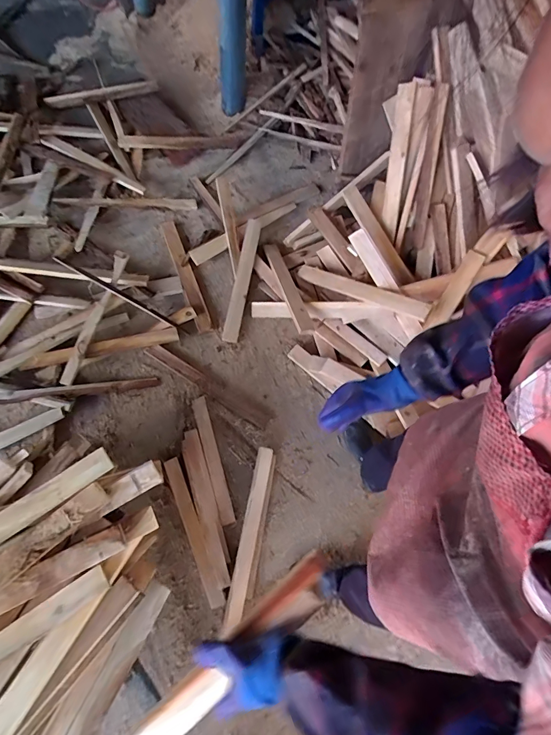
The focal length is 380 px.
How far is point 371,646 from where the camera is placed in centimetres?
109.9

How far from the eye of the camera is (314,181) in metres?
1.74

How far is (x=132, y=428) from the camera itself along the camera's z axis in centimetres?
126.4

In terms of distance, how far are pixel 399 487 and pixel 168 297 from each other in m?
1.07

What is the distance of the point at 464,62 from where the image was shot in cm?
121.8

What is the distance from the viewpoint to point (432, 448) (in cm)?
70.5

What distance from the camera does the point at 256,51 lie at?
6.039 feet

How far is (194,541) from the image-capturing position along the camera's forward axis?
3.626 ft

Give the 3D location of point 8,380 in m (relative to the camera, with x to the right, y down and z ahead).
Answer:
(-0.887, 0.043, 1.274)

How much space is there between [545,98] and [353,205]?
616 millimetres

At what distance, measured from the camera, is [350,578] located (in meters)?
0.96

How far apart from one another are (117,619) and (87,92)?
2.29 m

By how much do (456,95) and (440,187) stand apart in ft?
0.89

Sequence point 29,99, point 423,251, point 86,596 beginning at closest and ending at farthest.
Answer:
point 86,596 → point 423,251 → point 29,99

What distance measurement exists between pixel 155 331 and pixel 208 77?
5.008 feet

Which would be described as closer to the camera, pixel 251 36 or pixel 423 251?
pixel 423 251

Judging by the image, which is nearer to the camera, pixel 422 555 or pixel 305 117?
pixel 422 555

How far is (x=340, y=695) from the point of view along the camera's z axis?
0.35 m

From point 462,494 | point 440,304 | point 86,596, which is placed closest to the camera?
point 462,494

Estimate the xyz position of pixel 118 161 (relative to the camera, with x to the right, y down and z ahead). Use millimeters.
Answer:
(-706, -930, 1729)

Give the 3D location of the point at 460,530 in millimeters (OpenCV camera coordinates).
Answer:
(262, 231, 544)

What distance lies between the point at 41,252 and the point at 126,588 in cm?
135.6

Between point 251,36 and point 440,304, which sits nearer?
point 440,304
